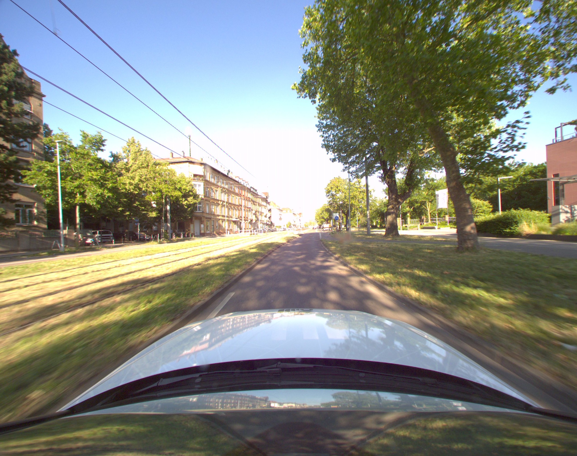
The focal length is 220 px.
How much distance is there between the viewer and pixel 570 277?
186 inches

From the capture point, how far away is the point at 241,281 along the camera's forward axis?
624 centimetres

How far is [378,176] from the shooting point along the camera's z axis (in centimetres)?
1974

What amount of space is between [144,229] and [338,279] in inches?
2074

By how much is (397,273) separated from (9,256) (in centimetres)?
2518

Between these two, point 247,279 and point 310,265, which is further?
point 310,265

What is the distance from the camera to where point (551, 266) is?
221 inches

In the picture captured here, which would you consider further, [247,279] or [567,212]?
[567,212]

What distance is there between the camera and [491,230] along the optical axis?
15.6 meters

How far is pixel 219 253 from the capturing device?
1148 cm

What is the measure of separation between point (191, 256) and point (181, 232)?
40.2 m

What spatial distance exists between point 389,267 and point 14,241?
92.6 feet

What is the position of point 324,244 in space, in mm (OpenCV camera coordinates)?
(2565, 1406, 17599)

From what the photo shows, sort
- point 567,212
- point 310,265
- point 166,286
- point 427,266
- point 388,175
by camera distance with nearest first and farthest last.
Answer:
point 166,286 < point 427,266 < point 310,265 < point 388,175 < point 567,212

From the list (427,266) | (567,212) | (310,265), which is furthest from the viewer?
(567,212)

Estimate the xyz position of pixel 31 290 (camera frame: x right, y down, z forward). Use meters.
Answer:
(-6.10, 1.46, 5.04)

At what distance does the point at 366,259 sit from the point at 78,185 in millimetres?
23481

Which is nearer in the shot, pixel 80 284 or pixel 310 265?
pixel 80 284

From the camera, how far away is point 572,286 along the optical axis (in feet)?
14.1

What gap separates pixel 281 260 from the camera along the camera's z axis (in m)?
10.2

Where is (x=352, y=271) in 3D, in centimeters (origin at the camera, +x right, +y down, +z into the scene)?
(212, 156, 766)

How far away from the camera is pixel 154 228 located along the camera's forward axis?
153ft

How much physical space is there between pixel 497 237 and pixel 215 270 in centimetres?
1807
